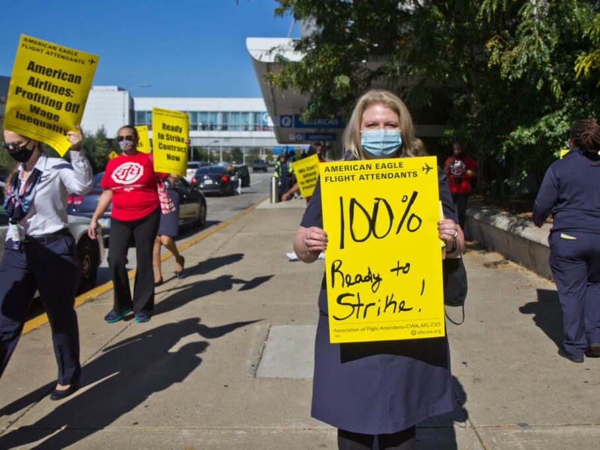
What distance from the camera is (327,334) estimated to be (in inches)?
93.4

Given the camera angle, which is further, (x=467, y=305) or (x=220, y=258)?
(x=220, y=258)

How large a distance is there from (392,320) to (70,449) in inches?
85.9

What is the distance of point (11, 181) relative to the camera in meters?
3.94

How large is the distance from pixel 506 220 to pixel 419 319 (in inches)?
258

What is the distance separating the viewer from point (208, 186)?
90.6 ft

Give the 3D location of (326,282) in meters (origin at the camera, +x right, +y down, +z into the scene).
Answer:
(0.10, 0.23, 2.31)

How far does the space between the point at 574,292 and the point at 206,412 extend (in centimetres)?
290

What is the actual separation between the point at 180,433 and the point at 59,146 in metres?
1.94

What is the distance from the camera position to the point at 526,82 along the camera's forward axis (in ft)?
26.9

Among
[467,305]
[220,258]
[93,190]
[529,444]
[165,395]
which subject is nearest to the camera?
[529,444]

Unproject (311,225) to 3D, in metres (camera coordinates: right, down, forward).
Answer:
(0.05, 0.00, 2.43)

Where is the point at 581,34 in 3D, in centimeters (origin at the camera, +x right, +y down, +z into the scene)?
(383, -259, 795)

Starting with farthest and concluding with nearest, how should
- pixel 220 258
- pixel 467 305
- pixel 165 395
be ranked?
pixel 220 258, pixel 467 305, pixel 165 395

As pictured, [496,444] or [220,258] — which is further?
[220,258]

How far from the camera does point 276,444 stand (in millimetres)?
3380

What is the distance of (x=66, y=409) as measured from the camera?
3892mm

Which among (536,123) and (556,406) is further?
(536,123)

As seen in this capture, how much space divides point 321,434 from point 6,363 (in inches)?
76.0

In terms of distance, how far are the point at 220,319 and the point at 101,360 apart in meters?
1.42

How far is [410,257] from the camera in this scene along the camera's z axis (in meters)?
2.25

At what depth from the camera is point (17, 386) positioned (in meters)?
4.24

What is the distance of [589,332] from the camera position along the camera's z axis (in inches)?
180
